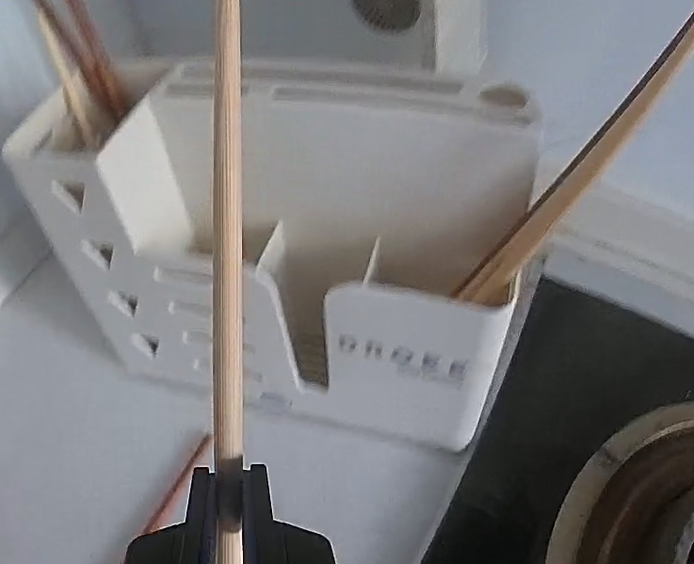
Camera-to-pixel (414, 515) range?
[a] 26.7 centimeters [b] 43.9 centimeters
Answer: [a] 26.7 centimeters
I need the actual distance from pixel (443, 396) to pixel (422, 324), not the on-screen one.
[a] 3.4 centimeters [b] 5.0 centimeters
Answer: [b] 5.0 centimeters
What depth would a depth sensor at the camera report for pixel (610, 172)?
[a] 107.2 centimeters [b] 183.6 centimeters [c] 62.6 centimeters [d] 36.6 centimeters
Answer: [d] 36.6 centimeters
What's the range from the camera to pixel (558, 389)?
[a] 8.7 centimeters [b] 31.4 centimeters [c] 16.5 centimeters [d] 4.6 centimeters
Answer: [b] 31.4 centimeters
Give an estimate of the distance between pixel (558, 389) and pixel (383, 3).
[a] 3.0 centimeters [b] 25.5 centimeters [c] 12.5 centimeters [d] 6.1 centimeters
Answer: [b] 25.5 centimeters
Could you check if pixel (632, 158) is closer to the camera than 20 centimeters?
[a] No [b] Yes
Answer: [a] No
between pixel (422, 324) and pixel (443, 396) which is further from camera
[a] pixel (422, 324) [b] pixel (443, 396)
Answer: [b] pixel (443, 396)
